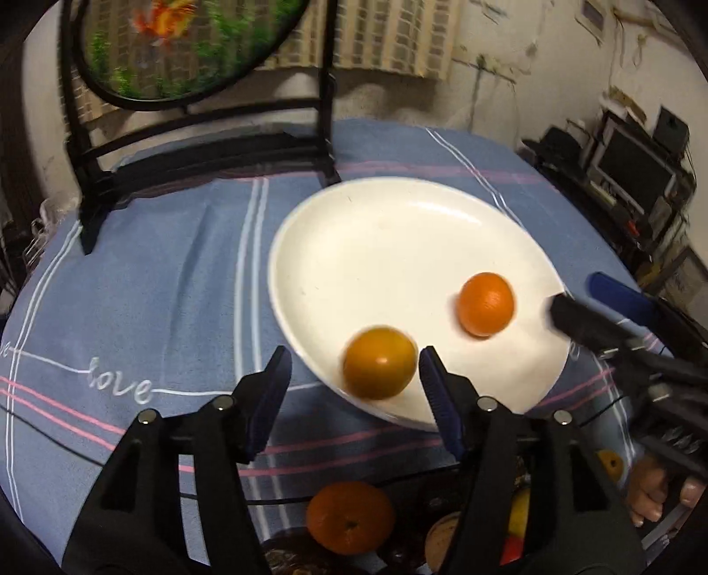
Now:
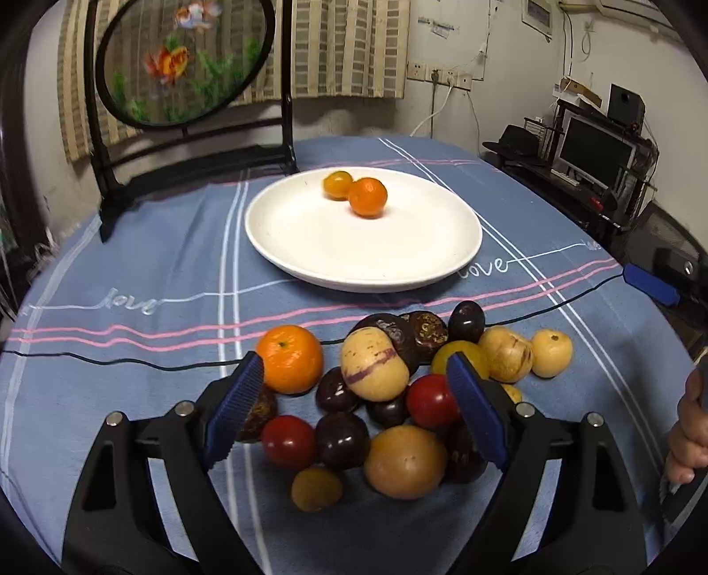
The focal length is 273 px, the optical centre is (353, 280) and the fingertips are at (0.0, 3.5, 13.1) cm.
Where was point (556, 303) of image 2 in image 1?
[612, 400]
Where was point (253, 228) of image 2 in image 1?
[281, 284]
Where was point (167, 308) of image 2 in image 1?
[165, 402]
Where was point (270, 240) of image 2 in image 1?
[304, 306]
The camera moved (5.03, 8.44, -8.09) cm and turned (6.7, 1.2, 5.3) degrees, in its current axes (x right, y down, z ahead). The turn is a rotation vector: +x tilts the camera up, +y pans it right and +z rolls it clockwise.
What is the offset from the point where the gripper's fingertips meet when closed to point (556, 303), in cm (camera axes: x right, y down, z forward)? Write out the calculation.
Match in image 1: (612, 400)
Lens distortion: too large to triangulate
Depth ≈ 22.2 cm
Right of the camera ≈ 20.8 cm
Down from the camera ≈ 2.4 cm
Offset = (right, down, depth) - fingertips = (20.8, 2.4, 22.2) - (0.0, 3.5, 13.1) = (20.8, -1.1, 9.1) cm
Between the fingers? no
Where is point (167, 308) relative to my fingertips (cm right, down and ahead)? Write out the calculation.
Match in image 1: (165, 402)
Lens distortion: too large to triangulate
Depth ≈ 20.5 cm
Right of the camera ≈ -17.0 cm
Down from the camera ≈ 2.6 cm
Offset = (right, down, depth) - fingertips = (-17.0, 2.6, 20.5) - (0.0, 3.5, 13.1) = (-17.0, -0.9, 7.4) cm
Between the fingers? no
